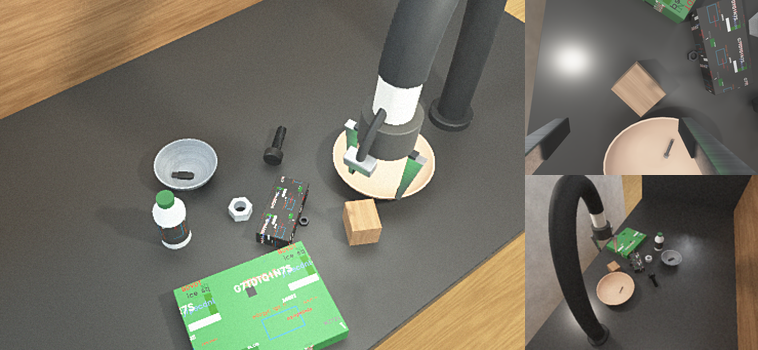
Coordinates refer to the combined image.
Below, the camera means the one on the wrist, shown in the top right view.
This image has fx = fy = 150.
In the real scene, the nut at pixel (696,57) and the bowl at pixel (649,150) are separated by 20 cm, point to point.
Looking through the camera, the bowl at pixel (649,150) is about 29 cm away.
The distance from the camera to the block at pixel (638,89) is 21 cm.
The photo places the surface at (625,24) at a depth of 23 cm.
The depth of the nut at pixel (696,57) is 24 cm.
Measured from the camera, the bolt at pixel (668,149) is 28 cm away.
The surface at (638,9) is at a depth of 23 cm.
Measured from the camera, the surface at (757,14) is 22 cm away.
